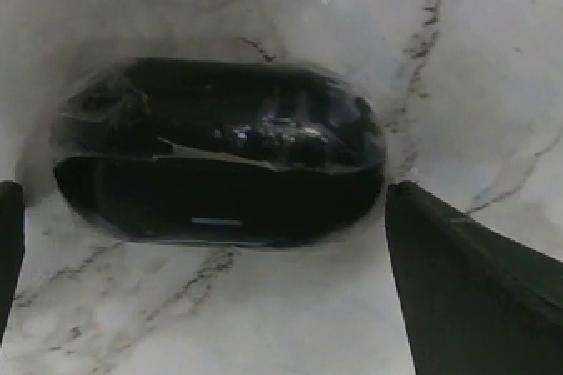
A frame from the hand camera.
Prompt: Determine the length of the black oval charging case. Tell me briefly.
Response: around 64mm

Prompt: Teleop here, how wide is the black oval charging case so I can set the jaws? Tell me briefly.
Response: Around 35mm, I'd say.

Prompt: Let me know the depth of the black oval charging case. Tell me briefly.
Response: Depth: 120mm.

